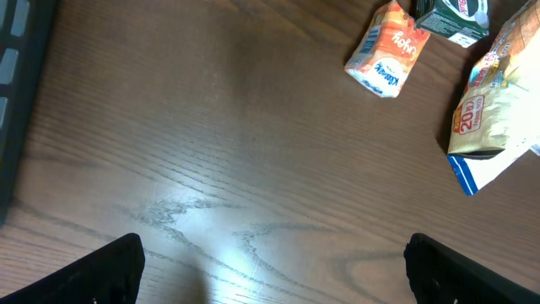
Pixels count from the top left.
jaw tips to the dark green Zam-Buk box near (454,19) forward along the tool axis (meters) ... 0.19
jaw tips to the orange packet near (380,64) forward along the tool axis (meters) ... 0.18
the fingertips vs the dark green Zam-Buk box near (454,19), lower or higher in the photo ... lower
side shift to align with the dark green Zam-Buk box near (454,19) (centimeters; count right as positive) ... 16
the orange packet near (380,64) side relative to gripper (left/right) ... right
